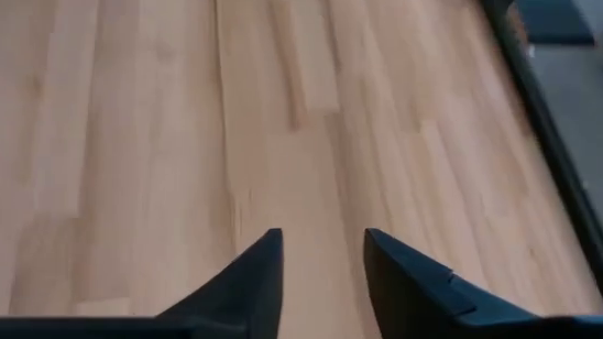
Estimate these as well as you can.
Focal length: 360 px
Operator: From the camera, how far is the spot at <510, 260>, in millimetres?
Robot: 386
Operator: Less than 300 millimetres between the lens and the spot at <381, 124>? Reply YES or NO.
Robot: NO
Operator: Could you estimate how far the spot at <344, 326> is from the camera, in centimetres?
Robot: 32
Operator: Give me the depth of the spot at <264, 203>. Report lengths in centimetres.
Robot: 36
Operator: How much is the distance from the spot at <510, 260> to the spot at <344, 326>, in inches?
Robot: 8
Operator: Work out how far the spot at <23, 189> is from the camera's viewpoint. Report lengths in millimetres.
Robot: 318
